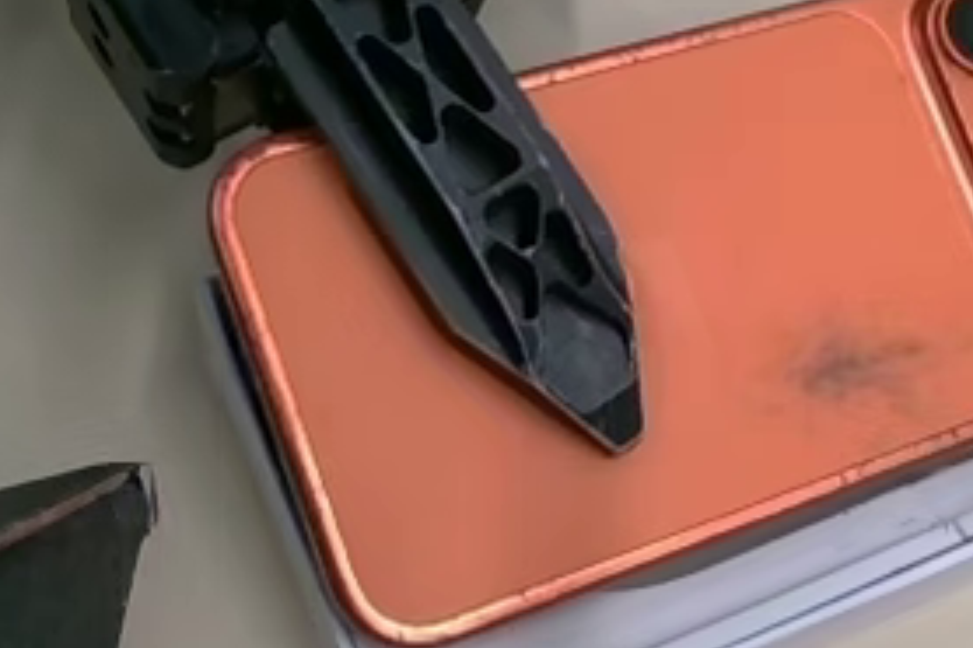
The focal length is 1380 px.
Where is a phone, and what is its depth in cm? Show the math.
Location: (911, 215)
Edges: (651, 42), (802, 508)
Apparent size = √((802 − 651)² + (508 − 42)²) = 490 px
Real size ≈ 7.8 cm
Distance from the camera = focal length × real size / apparent size = 1380 × 7.8 / 490 = 22.0 cm
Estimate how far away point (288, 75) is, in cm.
19.7
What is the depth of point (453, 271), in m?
0.197
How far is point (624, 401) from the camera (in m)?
0.203
